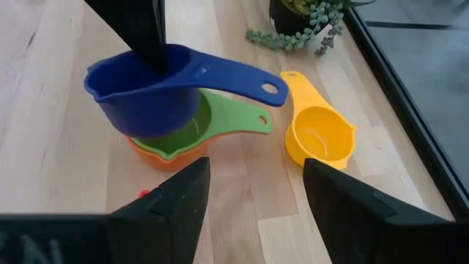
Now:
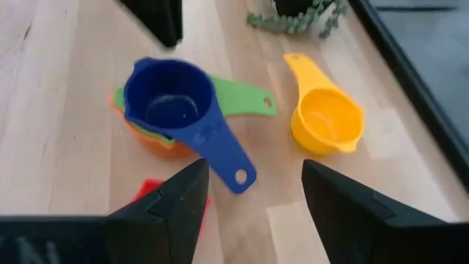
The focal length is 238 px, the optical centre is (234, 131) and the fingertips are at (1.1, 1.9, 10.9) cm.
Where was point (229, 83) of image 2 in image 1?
[226, 100]
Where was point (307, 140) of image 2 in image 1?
[300, 157]
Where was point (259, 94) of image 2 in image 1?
[254, 111]
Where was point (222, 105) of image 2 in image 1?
[219, 122]
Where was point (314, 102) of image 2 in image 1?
[307, 119]
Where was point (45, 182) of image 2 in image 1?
[44, 187]
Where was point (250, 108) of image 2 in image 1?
[245, 125]
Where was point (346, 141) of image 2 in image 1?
[337, 159]
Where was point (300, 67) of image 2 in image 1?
[296, 84]
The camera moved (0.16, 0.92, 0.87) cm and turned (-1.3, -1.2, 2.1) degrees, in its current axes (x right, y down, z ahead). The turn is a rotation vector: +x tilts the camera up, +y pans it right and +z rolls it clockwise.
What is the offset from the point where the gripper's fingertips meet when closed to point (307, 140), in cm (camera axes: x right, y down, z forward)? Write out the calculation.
Match in image 1: (300, 157)
Lens distortion: small
With the camera's turn undone = (300, 157) rotated by (1.3, 1.2, -2.1) degrees = (306, 149)
Shift in y = 149 - 140 = 9 px, too small to triangulate
Estimated depth ≈ 24.5 cm
Right of the camera = (x - centre x) * depth / focal length = (307 - 234) * 24.5 / 238 = 7.5 cm
Down from the camera = (y - centre y) * depth / focal length = (140 - 131) * 24.5 / 238 = 0.9 cm
Offset = (right, down, depth) - fingertips = (7.5, 0.9, 24.5) - (1.1, 1.9, 10.9) = (6.4, -1.0, 13.6) cm
If I closed now, would that point be between the fingertips? no
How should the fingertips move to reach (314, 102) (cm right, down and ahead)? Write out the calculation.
Match in image 1: (307, 119)
Lens distortion: small
With the camera's turn undone = (307, 119) rotated by (1.3, 1.2, -2.1) degrees = (312, 111)
Shift in y = 111 - 102 = 9 px, too small to triangulate
Estimated depth ≈ 27.5 cm
Right of the camera = (x - centre x) * depth / focal length = (314 - 234) * 27.5 / 238 = 9.2 cm
Down from the camera = (y - centre y) * depth / focal length = (102 - 131) * 27.5 / 238 = -3.4 cm
Offset = (right, down, depth) - fingertips = (9.2, -3.4, 27.5) - (1.1, 1.9, 10.9) = (8.1, -5.3, 16.6) cm
If I closed now, would that point be between the fingertips? no
